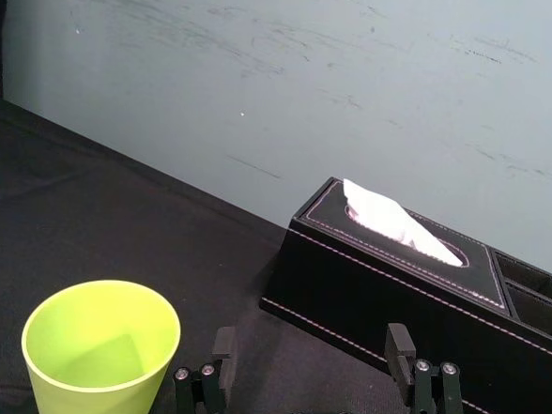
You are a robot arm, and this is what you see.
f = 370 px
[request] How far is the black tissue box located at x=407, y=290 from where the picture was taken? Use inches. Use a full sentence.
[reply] The black tissue box located at x=407, y=290 has a depth from the camera of 10.5 in.
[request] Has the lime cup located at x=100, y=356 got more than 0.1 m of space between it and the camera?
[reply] yes
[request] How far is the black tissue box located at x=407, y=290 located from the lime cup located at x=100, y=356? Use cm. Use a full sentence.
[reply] The Euclidean distance from the black tissue box located at x=407, y=290 to the lime cup located at x=100, y=356 measures 20.4 cm.
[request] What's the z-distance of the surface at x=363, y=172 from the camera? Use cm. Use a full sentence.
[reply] The range from the camera to the surface at x=363, y=172 is 66.0 cm.
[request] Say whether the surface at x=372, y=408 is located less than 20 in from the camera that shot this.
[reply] yes
